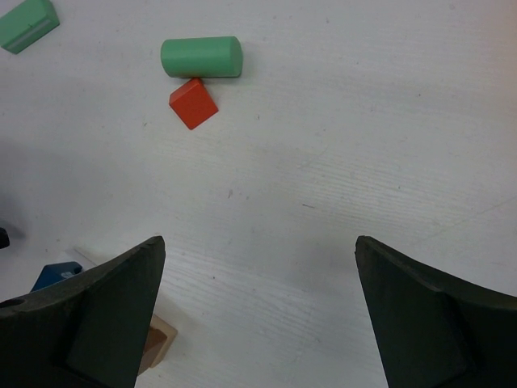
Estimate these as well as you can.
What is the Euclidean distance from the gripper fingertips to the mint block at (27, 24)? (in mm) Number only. 311
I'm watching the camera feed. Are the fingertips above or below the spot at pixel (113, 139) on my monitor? below
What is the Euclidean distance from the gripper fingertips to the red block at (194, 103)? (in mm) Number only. 146
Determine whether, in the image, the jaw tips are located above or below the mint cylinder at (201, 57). below
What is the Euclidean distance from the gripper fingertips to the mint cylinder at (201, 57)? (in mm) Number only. 157
